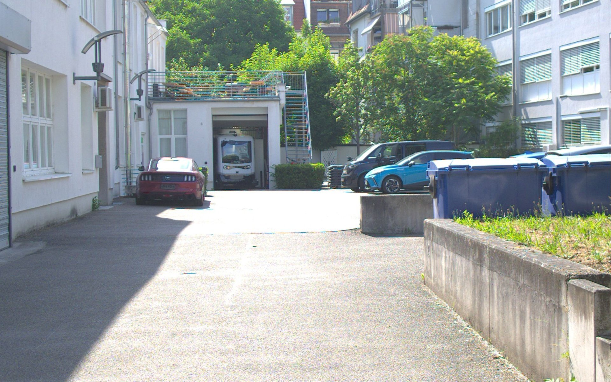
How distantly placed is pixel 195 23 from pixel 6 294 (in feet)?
218

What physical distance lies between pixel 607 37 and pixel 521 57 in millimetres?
10394

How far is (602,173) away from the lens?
1177 centimetres

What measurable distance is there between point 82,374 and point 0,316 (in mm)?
3019

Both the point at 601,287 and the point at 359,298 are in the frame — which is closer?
the point at 601,287

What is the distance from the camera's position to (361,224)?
22.7 metres

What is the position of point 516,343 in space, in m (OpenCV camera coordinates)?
(1.51, 1.10, 7.75)

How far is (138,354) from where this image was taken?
8.50m

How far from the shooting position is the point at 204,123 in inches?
1867

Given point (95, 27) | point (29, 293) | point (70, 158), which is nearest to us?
point (29, 293)

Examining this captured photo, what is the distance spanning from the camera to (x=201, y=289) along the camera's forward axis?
12.5 metres

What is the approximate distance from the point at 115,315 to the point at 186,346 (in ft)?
5.96

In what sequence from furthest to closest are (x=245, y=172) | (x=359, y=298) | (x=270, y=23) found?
(x=270, y=23)
(x=245, y=172)
(x=359, y=298)

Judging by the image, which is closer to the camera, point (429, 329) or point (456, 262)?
point (429, 329)

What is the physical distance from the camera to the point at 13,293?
40.5ft

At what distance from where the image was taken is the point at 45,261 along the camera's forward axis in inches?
640

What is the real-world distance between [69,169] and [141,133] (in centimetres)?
1767

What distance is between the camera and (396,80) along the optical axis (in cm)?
5425

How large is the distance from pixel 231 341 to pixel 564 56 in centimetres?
4272

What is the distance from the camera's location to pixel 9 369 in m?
8.06

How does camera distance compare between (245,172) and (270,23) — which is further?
(270,23)

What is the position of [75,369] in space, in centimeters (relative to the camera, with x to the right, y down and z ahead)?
(-166, 132, 796)

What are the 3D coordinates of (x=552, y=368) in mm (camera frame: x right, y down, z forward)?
(1547, 1120, 6773)
